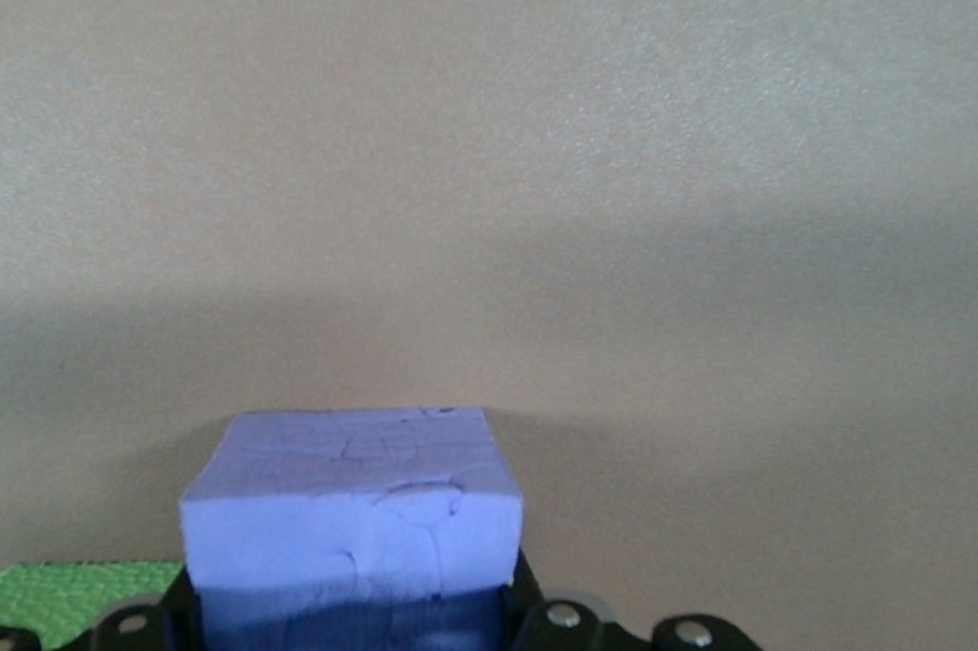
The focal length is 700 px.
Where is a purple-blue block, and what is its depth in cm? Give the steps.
Location: (354, 533)
Edge pixels: (187, 564), (514, 564)
Span in the image = 514 − 187 = 327 px
Real span ≈ 5.8 cm
Distance = focal length × real span / span in the image = 700 × 5.8 / 327 = 12.4 cm
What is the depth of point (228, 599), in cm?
12.0
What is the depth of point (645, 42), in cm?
17.3
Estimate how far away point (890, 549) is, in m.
0.187
